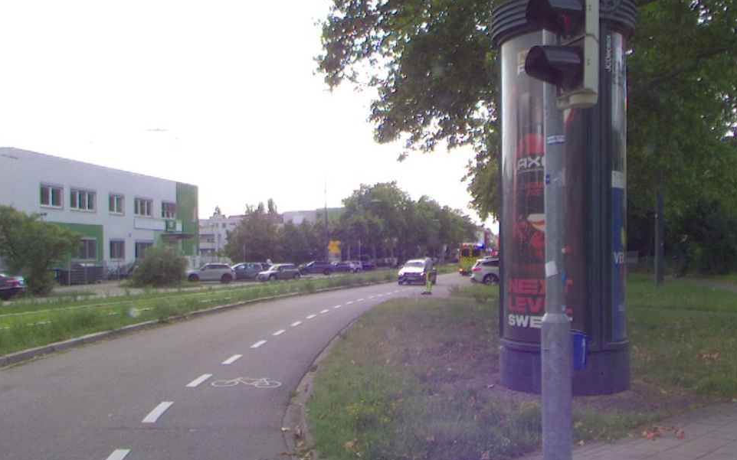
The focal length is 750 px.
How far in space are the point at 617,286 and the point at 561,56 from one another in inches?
207

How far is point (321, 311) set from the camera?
69.9ft

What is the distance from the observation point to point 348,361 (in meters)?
10.3

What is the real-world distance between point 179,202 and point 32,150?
22531 millimetres

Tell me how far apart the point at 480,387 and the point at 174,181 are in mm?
69587

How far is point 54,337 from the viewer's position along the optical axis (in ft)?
41.6

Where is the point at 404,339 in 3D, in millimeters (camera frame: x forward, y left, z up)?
(13040, -637, -1835)

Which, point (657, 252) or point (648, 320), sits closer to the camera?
point (648, 320)

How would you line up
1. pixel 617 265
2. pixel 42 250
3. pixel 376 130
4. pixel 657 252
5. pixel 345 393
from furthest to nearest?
1. pixel 42 250
2. pixel 657 252
3. pixel 376 130
4. pixel 617 265
5. pixel 345 393

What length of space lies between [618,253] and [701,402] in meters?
1.94

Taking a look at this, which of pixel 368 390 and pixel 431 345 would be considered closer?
pixel 368 390

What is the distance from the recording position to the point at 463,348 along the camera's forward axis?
38.9 ft

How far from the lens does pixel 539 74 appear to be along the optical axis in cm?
401

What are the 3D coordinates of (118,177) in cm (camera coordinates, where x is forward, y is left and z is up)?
(6518, 2158, 433)

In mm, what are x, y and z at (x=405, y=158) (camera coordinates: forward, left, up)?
(24944, -1221, 2275)

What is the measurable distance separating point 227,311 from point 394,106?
7.26 meters

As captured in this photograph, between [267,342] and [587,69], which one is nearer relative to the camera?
[587,69]

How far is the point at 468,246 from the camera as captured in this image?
70.5m

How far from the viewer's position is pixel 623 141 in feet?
28.5

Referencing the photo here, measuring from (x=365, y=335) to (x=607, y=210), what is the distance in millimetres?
6483

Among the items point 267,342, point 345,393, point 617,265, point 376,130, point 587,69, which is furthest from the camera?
point 376,130

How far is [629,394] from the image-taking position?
27.7ft

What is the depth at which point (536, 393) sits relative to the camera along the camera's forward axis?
27.8 feet
